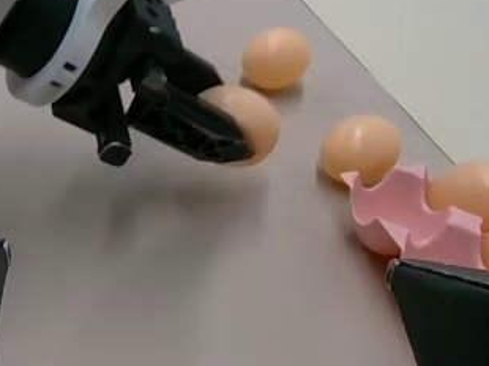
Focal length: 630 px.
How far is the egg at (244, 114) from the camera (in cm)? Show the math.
Physical span ≈ 4.2 cm
Endpoints: (229, 84), (267, 157)
Span in the image = √((267 − 229)² + (157 − 84)²) = 82 px
Distance from the camera = focal length × physical span / span in the image = 630 × 4.2 / 82 = 32.3 cm
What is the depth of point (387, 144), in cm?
34.6
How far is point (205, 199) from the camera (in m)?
0.330
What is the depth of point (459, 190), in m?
0.318
